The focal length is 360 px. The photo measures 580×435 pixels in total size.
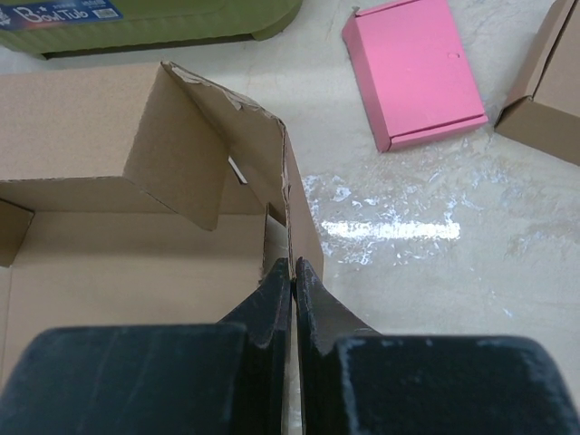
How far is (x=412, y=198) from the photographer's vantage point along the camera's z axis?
1.033 feet

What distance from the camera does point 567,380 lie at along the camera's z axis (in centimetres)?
27.9

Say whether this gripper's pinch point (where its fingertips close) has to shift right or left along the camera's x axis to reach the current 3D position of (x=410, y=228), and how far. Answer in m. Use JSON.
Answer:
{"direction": "right", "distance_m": 0.100}

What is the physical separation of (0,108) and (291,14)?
0.884 feet

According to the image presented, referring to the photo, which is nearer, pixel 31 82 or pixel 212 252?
pixel 31 82

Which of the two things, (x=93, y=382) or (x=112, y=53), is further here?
(x=112, y=53)

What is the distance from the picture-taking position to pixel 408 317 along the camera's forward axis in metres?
0.301

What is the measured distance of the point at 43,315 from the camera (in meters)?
0.325

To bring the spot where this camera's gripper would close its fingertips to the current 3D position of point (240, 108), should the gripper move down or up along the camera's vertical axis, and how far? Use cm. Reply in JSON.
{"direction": "up", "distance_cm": 6.6}

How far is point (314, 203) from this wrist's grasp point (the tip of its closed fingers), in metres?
0.181

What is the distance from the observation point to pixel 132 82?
143 millimetres

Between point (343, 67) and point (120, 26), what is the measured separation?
206 millimetres

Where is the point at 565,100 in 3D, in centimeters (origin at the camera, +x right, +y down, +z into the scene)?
(19.0, -8.7, 24.9)

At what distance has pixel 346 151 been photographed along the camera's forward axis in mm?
329

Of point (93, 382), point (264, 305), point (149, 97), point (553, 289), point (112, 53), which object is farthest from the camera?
point (112, 53)

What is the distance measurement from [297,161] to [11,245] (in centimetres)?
28.1

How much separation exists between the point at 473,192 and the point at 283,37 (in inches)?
9.24

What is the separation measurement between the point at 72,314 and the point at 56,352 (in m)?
0.350

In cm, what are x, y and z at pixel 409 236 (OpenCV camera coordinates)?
(9.8, 1.2, 31.1)

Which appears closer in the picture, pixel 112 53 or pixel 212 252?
pixel 212 252

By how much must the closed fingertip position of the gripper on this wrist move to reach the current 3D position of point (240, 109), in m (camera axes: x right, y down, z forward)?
(-0.022, -0.066, 0.001)

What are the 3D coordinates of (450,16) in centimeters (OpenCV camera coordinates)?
(13.3, -17.9, 30.6)

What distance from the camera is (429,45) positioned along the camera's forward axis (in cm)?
30.4

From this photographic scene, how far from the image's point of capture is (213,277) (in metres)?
0.313

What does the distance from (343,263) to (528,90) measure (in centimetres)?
19.3

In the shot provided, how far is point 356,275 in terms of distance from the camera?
1.024 feet

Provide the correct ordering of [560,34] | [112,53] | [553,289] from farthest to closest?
[112,53]
[553,289]
[560,34]
